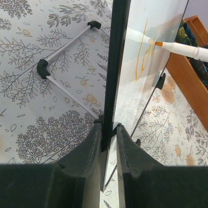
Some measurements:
Query: How far forward must the end effector still travel before its fingertips come level with the marker at column 197, row 52? [centimeters]
Result: Roughly 5.3 cm.
Query: Which side of the fingers is the marker at column 197, row 52 on, and how far over? [centimeters]
Result: Should be 7.1 cm to the right.
